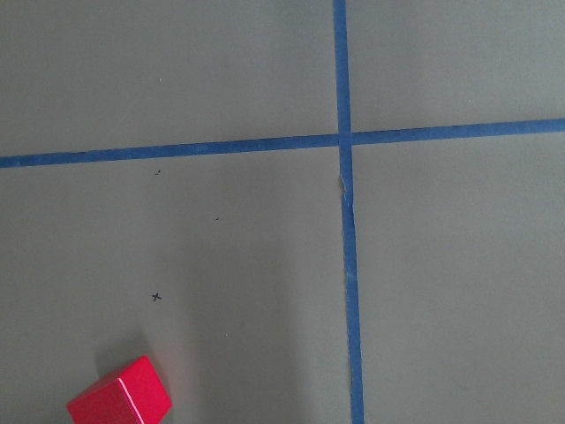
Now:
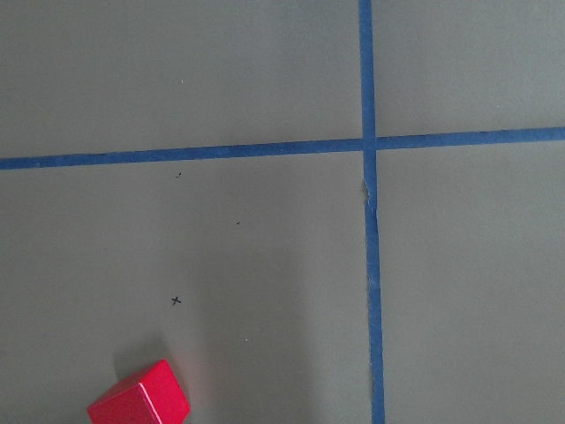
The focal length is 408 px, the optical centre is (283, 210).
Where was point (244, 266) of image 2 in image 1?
[223, 261]
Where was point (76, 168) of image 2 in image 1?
[56, 166]
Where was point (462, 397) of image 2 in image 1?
[439, 388]
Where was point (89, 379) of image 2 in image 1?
[71, 376]
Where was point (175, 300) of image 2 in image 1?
[155, 297]
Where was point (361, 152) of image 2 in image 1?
[337, 147]
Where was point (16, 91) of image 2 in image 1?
out of view
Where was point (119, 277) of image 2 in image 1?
[100, 275]
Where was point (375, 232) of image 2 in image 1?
[352, 226]
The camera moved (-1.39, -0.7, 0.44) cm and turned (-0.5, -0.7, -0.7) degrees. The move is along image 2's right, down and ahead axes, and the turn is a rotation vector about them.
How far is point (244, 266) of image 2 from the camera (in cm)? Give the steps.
Match in image 1: (223, 261)
Lens distortion: small
Without the rotation = (223, 261) rotated by (0.5, 0.7, 0.7) degrees = (228, 257)
Shift in x = 228 - 244 = -16 px
Pixels from centre = 228 - 283 = -55 px
Depth = (focal length * move right - pixels from centre * move ahead) / shift = (408 * (-1.39) - (-55) * 0.44) / (-16) = (-567.12 - (-24.2)) / (-16) = -542.92 / (-16) = 33.9 cm
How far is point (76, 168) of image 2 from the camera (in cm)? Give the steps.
Match in image 1: (56, 166)
Lens distortion: small
Without the rotation = (56, 166) rotated by (0.5, 0.7, 0.7) degrees = (63, 160)
Shift in x = 63 - 76 = -13 px
Pixels from centre = 63 - 283 = -220 px
Depth = (focal length * move right - pixels from centre * move ahead) / shift = (408 * (-1.39) - (-220) * 0.44) / (-13) = (-567.12 - (-96.8)) / (-13) = -470.32 / (-13) = 36.2 cm
